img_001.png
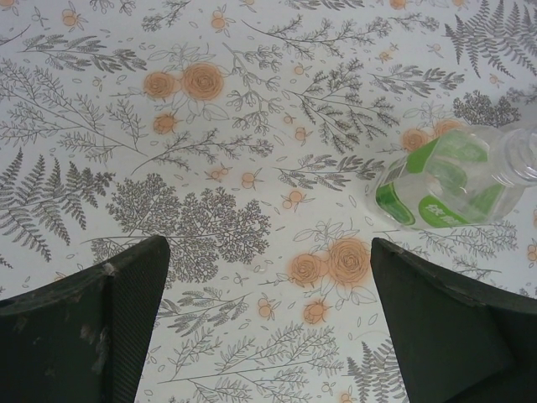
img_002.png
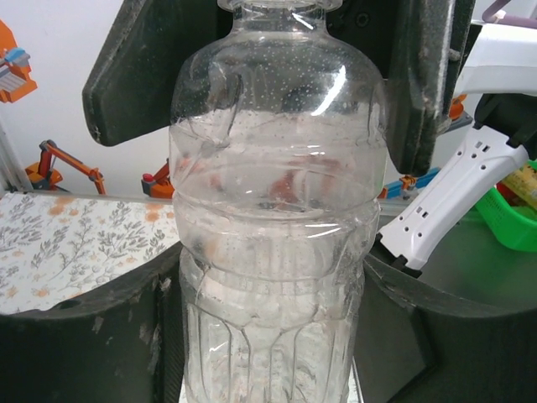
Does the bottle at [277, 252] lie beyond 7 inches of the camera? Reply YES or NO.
NO
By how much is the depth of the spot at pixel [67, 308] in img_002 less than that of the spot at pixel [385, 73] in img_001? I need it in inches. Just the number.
10.8
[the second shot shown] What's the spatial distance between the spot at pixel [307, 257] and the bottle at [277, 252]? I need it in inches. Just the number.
0.3
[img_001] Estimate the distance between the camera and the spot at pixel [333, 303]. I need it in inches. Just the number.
11.8
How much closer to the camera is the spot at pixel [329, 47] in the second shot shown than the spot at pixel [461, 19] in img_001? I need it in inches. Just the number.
11.4
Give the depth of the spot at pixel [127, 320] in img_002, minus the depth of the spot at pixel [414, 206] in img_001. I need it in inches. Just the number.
-7.0
